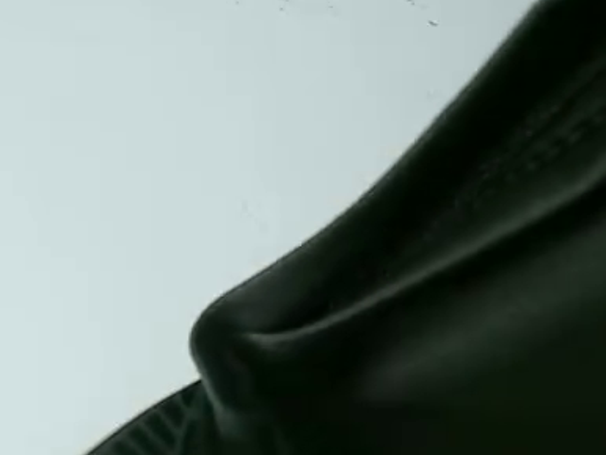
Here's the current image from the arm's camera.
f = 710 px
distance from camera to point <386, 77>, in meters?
0.280 m.
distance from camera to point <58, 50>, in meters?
0.281 m.
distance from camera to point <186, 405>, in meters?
0.122 m.
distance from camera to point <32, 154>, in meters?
0.297 m.
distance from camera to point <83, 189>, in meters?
0.301 m.
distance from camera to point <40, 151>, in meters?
0.296 m.
